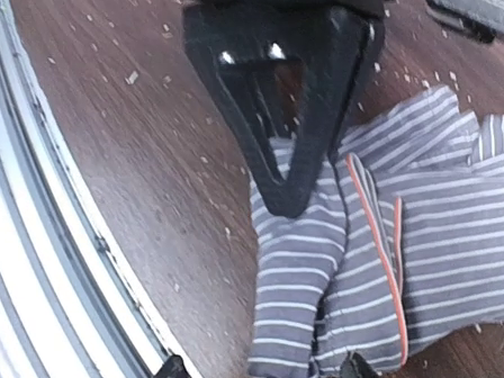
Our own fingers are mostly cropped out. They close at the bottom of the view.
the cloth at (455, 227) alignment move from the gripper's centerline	right 83 mm / up 5 mm
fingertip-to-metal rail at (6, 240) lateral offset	left 143 mm
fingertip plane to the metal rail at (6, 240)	87 mm
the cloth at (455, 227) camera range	147 mm
